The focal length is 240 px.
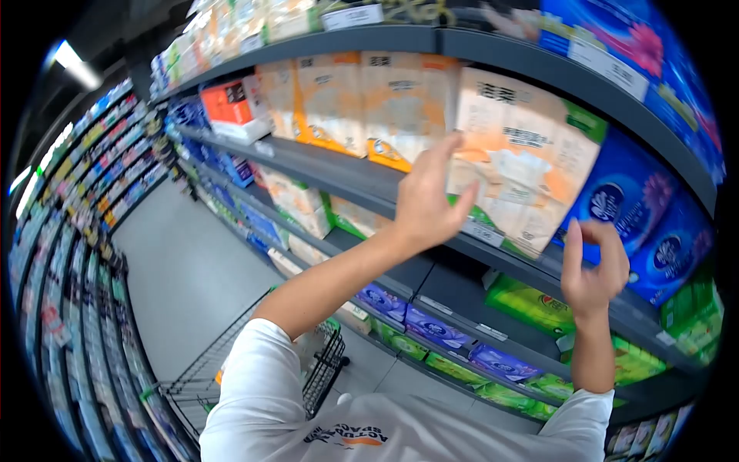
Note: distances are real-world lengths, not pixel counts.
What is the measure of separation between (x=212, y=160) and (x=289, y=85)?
121.6cm

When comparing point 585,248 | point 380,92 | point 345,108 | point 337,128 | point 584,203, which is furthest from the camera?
point 337,128

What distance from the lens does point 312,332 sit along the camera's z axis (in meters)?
0.92

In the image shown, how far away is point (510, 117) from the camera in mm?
230

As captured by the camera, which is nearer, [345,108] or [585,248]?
[585,248]

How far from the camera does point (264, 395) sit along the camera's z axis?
0.581ft

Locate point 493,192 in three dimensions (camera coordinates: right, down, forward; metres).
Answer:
(0.189, -0.070, 0.326)

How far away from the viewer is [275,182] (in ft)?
2.51

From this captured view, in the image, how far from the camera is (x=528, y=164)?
9.99 inches

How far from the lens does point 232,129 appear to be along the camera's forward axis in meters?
0.71

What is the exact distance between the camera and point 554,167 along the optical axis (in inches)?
9.10

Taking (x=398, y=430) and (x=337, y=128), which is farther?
(x=337, y=128)

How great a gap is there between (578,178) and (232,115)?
0.94 m

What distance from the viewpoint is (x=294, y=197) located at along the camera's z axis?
0.77m

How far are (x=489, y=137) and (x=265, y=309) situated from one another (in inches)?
14.72

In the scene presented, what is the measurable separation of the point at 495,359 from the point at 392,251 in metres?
0.75

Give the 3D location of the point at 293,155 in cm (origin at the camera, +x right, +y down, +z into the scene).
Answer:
(-22.5, -23.6, 62.7)

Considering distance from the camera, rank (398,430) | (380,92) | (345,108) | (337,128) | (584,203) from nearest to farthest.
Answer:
1. (398,430)
2. (584,203)
3. (380,92)
4. (345,108)
5. (337,128)

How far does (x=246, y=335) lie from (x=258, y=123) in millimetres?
717

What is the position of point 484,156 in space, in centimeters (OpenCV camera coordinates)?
(16.0, -11.5, 29.4)

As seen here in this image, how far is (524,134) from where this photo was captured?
0.23 meters

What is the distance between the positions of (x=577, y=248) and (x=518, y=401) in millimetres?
1270

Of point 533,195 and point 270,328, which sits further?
point 533,195
